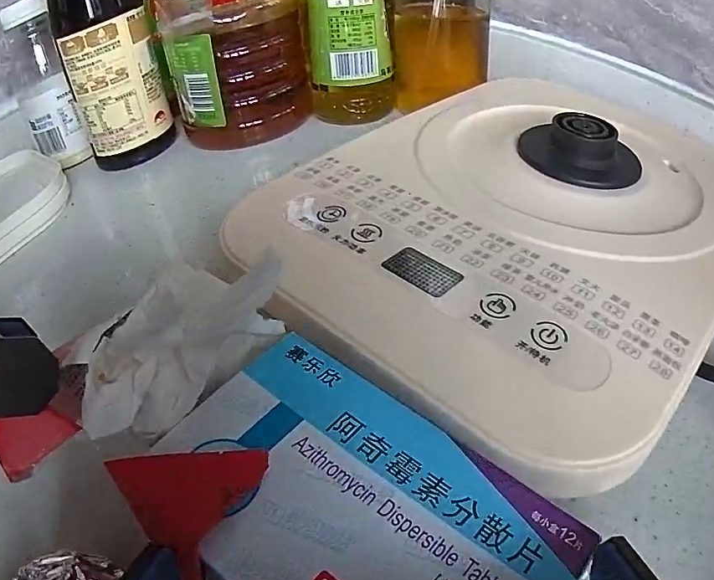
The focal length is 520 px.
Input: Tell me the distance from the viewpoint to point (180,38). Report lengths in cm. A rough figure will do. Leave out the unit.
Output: 25
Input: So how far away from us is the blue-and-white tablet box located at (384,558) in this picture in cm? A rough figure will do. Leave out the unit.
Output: 10
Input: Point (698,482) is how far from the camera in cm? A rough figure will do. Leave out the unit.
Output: 12
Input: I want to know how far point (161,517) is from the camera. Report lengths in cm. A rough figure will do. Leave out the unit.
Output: 11
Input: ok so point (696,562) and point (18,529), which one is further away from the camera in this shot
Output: point (18,529)
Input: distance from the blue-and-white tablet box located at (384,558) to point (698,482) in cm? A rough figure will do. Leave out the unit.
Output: 10
